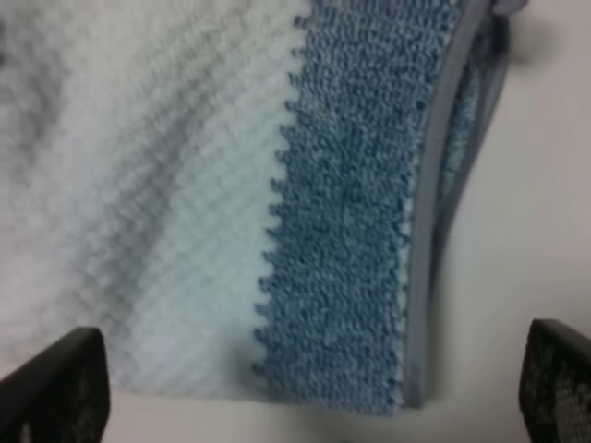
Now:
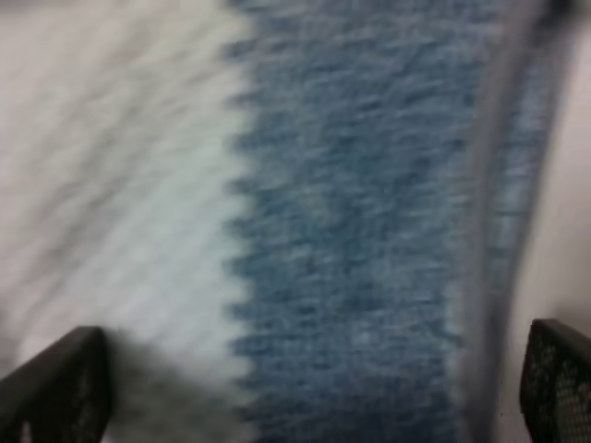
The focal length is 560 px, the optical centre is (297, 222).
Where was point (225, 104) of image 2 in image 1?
[287, 53]
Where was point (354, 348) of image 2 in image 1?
[335, 226]
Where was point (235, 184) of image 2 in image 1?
[286, 103]
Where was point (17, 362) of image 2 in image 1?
[123, 186]
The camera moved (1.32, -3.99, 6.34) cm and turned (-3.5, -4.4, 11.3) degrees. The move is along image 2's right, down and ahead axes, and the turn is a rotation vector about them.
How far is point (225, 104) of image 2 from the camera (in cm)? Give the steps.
In image 1: (287, 53)
Lens distortion: small
Without the rotation = (287, 53) rotated by (3.5, 4.4, -11.3) degrees = (293, 16)
Parallax in y = 16 - 104 = -88 px
Pixels from centre = 16 - 222 = -206 px
Depth = (focal length × move down - pixels from centre × move ahead) / parallax = (560 × (-3.99) - (-206) × 6.34) / (-88) = (-2234.4 - (-1306.04)) / (-88) = -928.36 / (-88) = 10.5 cm
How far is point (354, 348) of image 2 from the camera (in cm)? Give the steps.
In image 1: (335, 226)
Lens distortion: small
Without the rotation = (335, 226) rotated by (3.5, 4.4, -11.3) degrees = (375, 180)
Parallax in y = 180 - 348 = -168 px
Pixels from centre = 180 - 222 = -42 px
Depth = (focal length × move down - pixels from centre × move ahead) / parallax = (560 × (-3.99) - (-42) × 6.34) / (-168) = (-2234.4 - (-266.28)) / (-168) = -1968.12 / (-168) = 11.7 cm
